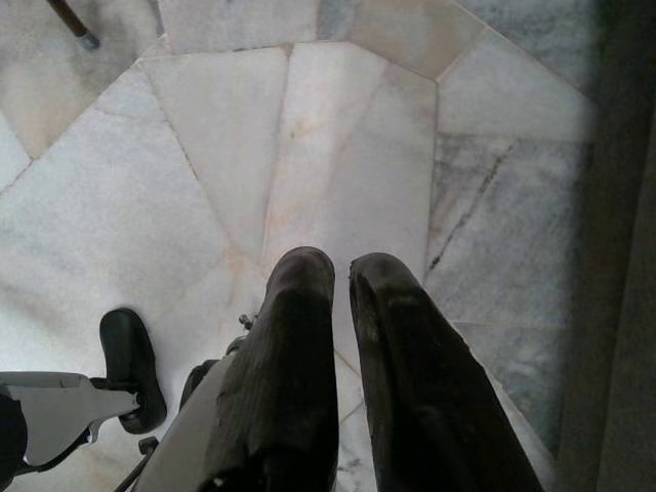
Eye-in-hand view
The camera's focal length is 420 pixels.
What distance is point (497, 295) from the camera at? I'd estimate 26.0 inches.
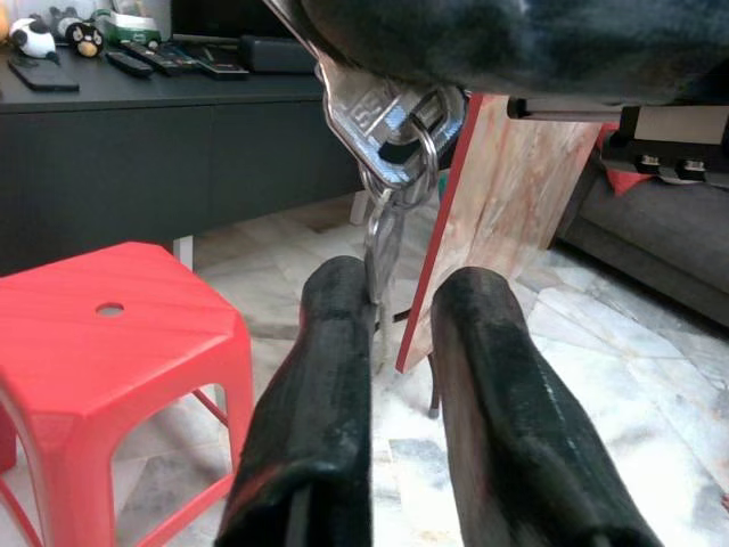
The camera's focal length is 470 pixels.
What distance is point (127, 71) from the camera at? I'd estimate 37.7 inches.
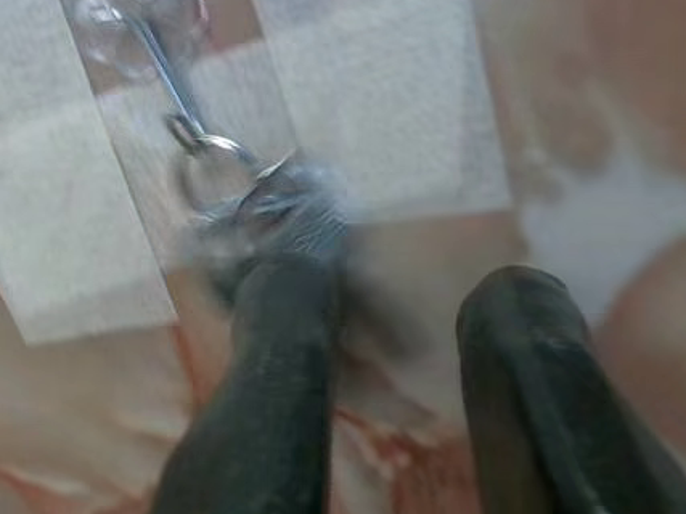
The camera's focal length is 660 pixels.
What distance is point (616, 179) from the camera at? I'd estimate 4.3 inches.
